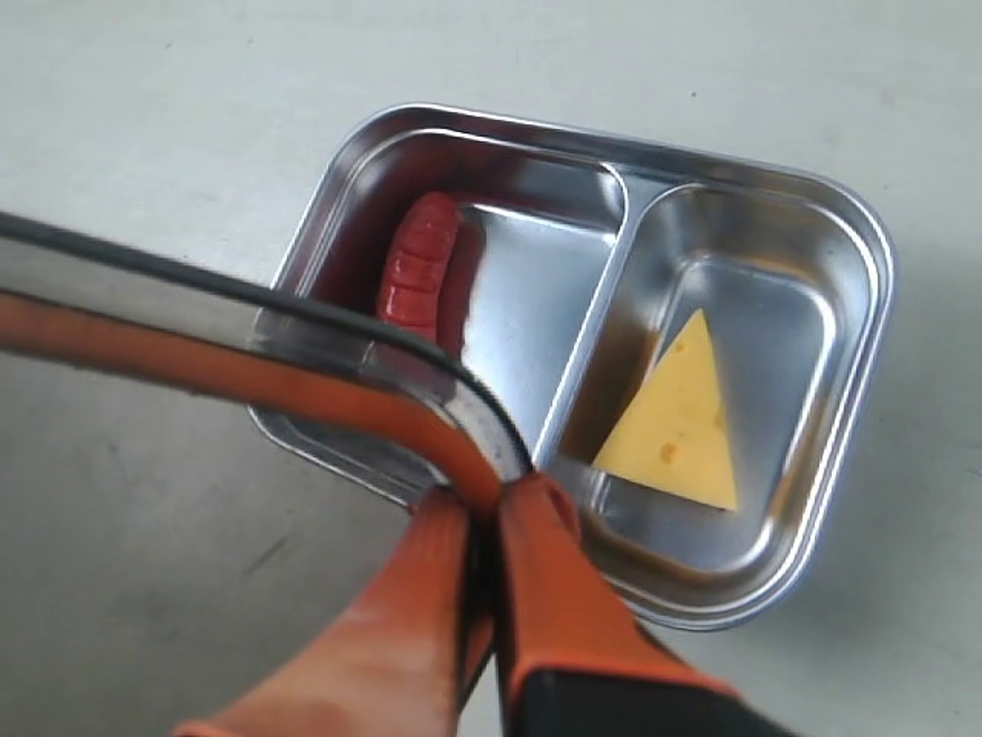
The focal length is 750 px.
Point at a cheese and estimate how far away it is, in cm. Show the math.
Location: (666, 444)
Edges: (662, 491), (711, 344)
Apparent span = sqrt((711 - 662)^2 + (491 - 344)^2) = 155 px
True span: about 5.5 cm
Depth = focal length * true span / apparent span = 750 * 5.5 / 155 = 26.6 cm
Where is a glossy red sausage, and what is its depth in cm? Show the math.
Location: (421, 249)
Edges: (388, 257), (445, 269)
Apparent span = sqrt((445 - 388)^2 + (269 - 257)^2) = 58 px
True span: about 2.6 cm
Depth = focal length * true span / apparent span = 750 * 2.6 / 58 = 33.6 cm
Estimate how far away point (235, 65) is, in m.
0.448
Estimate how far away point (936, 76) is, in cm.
30.1
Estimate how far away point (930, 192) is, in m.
0.290
